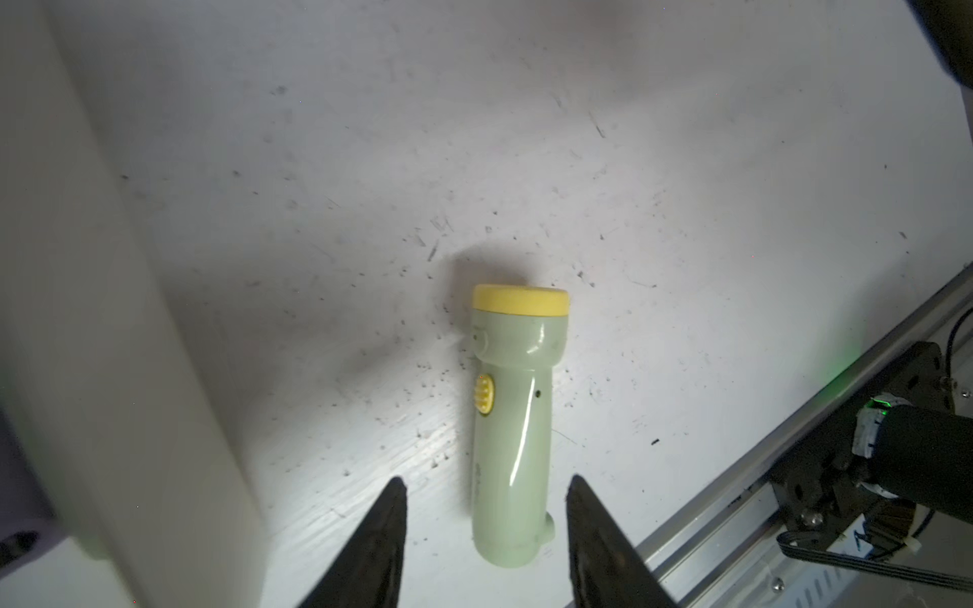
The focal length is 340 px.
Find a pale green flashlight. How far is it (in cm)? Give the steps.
Position in the image: (518, 315)
Edges: (505, 566), (521, 286)
Size in the image = sqrt((521 - 505)^2 + (566 - 286)^2) = 280 px
Real size ≈ 11.8 cm
Depth = focal length * real size / size in the image = 340 * 11.8 / 280 = 14.3 cm
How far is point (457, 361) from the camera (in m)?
0.179
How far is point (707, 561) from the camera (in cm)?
22.9
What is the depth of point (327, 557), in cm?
16.2
